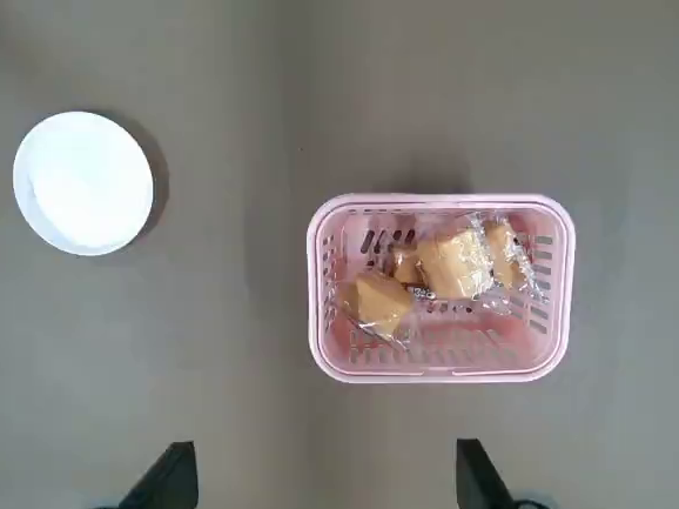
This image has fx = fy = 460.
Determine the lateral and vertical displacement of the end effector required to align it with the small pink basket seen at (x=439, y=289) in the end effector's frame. right: 10.9 cm and up: 0.3 cm
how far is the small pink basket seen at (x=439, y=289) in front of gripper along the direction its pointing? 39.4 cm
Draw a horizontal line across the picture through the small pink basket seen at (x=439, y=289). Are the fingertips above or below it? below
